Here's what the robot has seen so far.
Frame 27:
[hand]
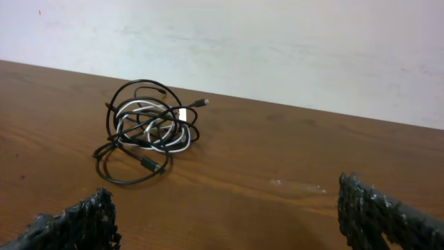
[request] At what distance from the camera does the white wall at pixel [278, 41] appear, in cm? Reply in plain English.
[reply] 54.4 cm or so.
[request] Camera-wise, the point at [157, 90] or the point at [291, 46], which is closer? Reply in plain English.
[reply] The point at [291, 46], I think.
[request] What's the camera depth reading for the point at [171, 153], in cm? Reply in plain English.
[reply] About 39.7 cm from the camera.
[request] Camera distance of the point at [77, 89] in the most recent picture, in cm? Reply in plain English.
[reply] 60.9 cm.
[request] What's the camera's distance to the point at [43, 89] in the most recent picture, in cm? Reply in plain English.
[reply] Depth: 58.9 cm.
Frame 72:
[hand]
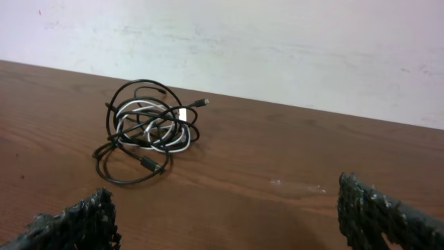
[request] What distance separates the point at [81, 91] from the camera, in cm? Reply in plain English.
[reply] 59.7 cm from the camera.
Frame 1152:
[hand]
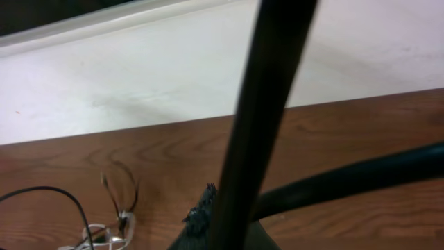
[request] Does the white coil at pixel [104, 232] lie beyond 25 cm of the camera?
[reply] yes
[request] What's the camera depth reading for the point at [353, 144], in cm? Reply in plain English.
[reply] Around 57.0 cm.
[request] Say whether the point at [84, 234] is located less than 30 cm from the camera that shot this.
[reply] no
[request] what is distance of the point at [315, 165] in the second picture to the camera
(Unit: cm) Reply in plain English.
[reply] It's roughly 39.7 cm from the lens.
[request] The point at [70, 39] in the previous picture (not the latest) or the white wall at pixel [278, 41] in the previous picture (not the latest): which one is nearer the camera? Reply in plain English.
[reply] Closer: the white wall at pixel [278, 41] in the previous picture (not the latest)
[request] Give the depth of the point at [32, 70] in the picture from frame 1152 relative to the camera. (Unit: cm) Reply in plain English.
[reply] I'd say 58.7 cm.
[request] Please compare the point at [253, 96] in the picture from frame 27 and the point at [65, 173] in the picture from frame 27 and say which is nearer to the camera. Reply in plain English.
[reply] Pretty sure it's the point at [65, 173] in the picture from frame 27.
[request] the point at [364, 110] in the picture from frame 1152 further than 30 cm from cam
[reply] yes
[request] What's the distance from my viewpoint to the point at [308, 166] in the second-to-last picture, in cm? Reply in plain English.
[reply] 39.3 cm, roughly.
